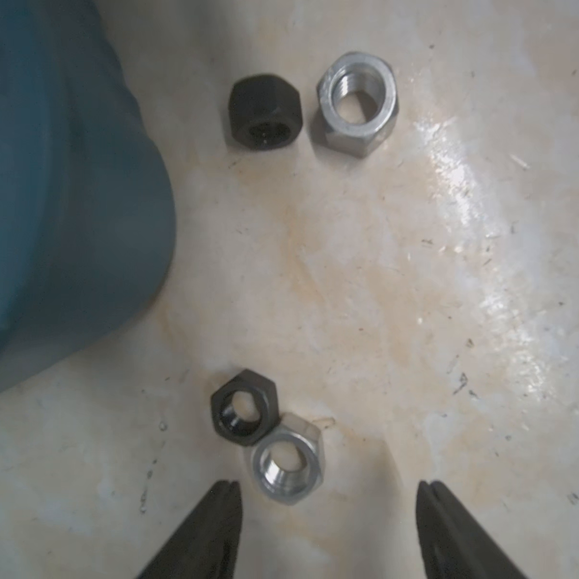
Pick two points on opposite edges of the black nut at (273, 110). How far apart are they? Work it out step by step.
Real size ≈ 2.2 cm
Edge pixels: (229, 117), (300, 107)
Size in the image = sqrt((300 - 229)^2 + (117 - 107)^2) = 72 px
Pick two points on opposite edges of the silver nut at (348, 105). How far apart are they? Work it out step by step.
Real size ≈ 2.3 cm
Edge pixels: (320, 108), (397, 100)
Size in the image = sqrt((397 - 320)^2 + (108 - 100)^2) = 77 px
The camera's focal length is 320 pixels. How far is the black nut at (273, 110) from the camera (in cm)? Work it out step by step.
Depth = focal length * real size / size in the image = 320 * 2.2 / 72 = 9.8 cm
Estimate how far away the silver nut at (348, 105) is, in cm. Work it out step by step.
Depth = focal length * real size / size in the image = 320 * 2.3 / 77 = 9.6 cm
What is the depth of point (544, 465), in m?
0.110
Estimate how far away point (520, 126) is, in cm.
10.7
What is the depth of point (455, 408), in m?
0.111
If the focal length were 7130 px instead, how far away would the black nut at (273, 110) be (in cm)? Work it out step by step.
Depth = focal length * real size / size in the image = 7130 * 2.2 / 72 = 217.9 cm
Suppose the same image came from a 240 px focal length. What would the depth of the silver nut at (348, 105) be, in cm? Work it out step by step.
Depth = focal length * real size / size in the image = 240 * 2.3 / 77 = 7.2 cm
